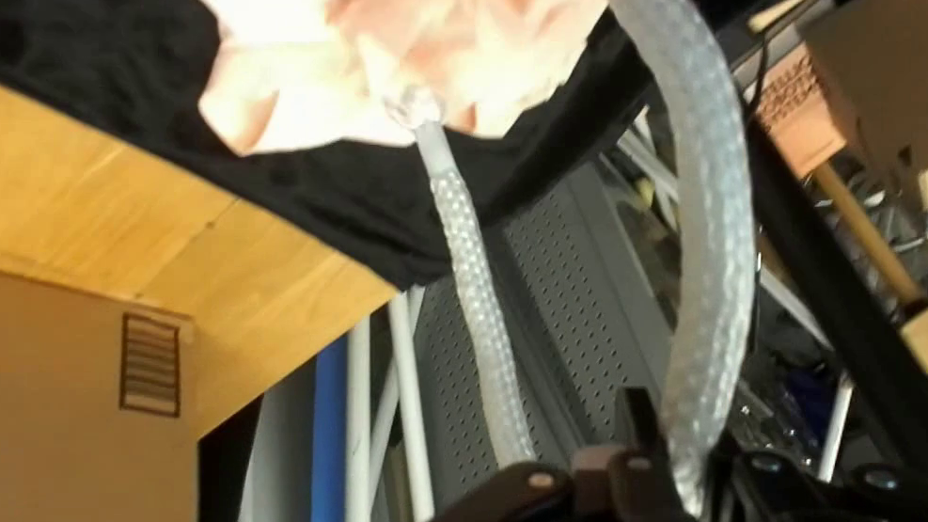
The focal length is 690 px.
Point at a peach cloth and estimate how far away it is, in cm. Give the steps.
Position in the image: (320, 54)
Edge pixels: (211, 75), (568, 75)
Size in pixels = 568 − 211 = 357 px
Real size ≈ 18.1 cm
Distance = focal length × real size ÷ size in pixels = 690 × 18.1 ÷ 357 = 35.0 cm
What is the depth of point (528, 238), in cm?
133.8
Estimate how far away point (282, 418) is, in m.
1.372
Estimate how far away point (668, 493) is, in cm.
11.8
